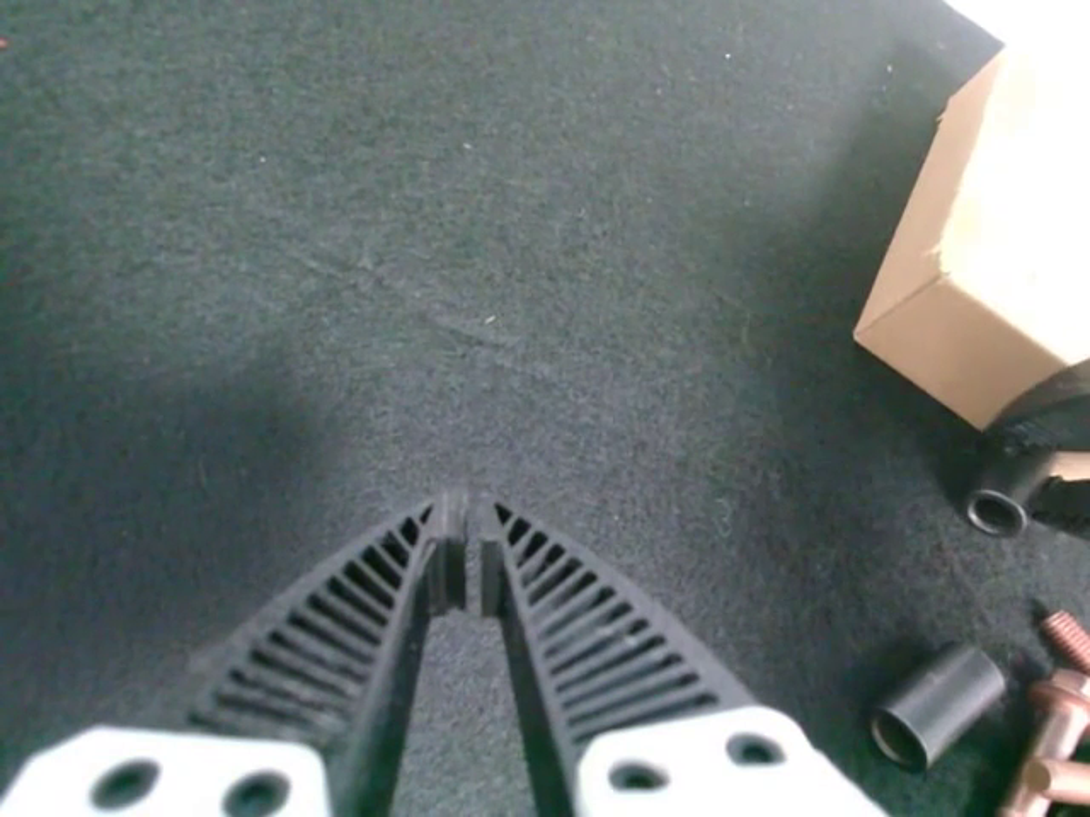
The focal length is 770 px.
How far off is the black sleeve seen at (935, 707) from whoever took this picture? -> 18.5 centimeters.
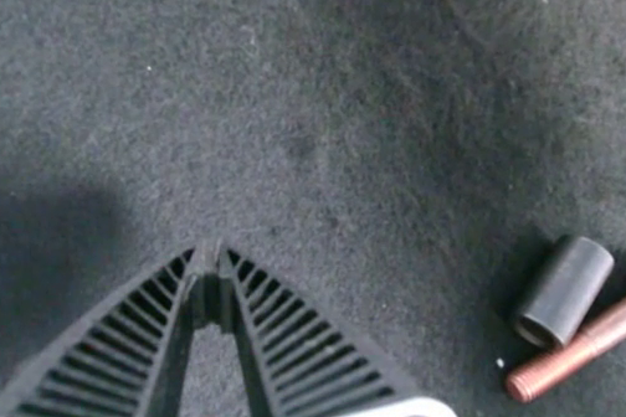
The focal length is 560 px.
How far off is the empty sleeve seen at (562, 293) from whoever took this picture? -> 16.2 centimeters.
